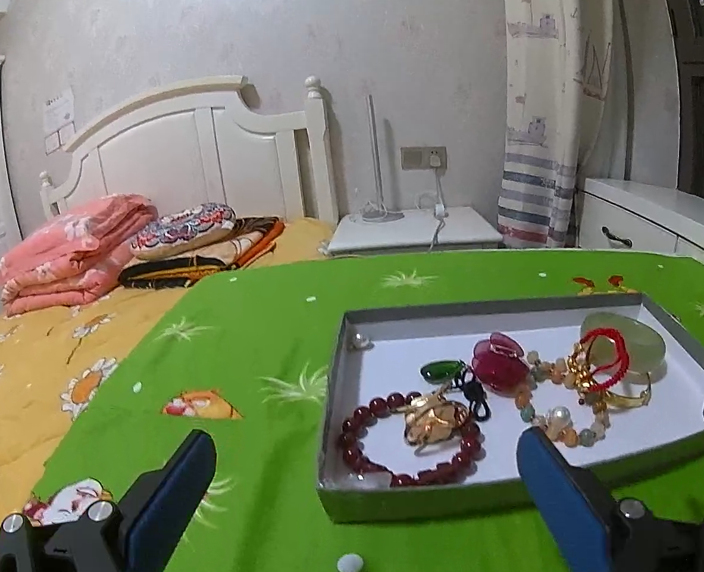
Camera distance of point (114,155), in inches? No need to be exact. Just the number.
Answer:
54
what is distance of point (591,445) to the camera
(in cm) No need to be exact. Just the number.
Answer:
17
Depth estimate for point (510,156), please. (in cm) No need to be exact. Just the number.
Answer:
108
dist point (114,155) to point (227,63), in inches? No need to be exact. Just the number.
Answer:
26
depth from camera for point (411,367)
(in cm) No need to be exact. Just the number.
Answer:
27
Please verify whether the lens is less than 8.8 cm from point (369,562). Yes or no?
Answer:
no
